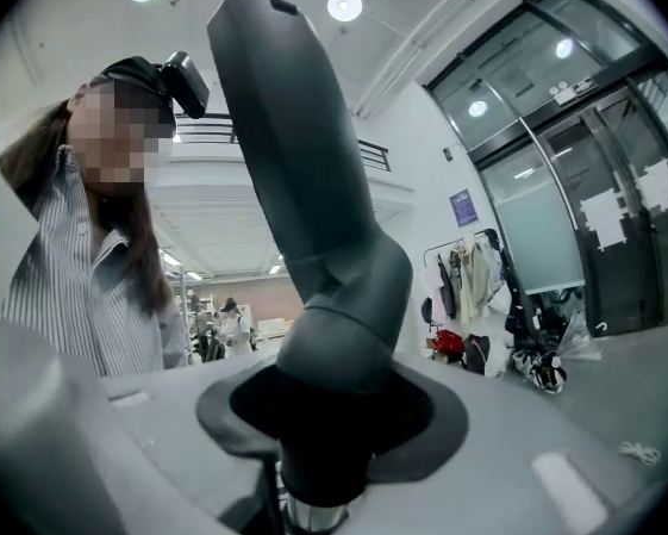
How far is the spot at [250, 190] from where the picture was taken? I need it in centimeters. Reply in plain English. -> Looking through the camera, the spot at [250, 190] is about 173 centimeters away.
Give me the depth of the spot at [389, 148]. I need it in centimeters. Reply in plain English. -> The spot at [389, 148] sits 305 centimeters from the camera.
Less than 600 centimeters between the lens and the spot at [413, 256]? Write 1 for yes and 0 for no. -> 1
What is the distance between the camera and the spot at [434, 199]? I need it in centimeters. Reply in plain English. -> The camera is separated from the spot at [434, 199] by 244 centimeters.
